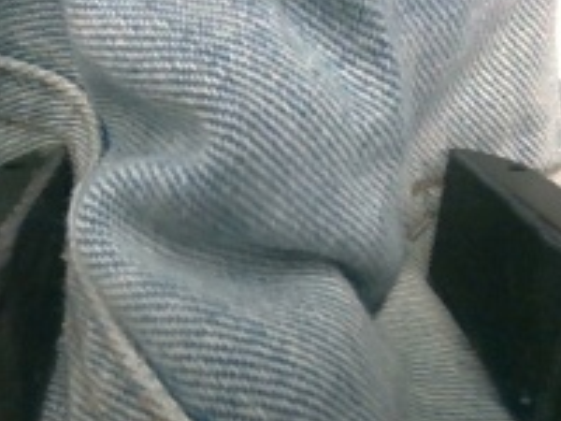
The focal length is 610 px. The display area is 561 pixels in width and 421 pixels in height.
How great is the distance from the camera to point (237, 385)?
0.209ft

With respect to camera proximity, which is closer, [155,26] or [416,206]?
[155,26]

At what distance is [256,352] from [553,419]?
0.130 feet

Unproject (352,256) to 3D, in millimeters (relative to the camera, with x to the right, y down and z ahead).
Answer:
(9, 6, 82)

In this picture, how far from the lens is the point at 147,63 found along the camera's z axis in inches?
2.76

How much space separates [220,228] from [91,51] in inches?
1.03

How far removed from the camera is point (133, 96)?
73mm

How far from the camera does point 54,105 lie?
8.5 cm

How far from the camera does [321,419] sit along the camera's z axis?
0.065m

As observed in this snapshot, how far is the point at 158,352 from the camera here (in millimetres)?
65

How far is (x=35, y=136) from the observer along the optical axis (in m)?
0.087

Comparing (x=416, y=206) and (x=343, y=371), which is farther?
(x=416, y=206)

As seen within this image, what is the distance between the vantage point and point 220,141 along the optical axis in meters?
0.069

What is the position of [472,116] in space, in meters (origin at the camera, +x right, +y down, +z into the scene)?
(0.030, -0.015, 0.101)

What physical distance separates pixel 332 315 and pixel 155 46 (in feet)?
0.124

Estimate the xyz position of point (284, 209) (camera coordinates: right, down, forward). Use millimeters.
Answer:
(0, 0, 75)

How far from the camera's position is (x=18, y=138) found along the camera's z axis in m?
0.087

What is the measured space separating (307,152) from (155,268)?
0.074 ft
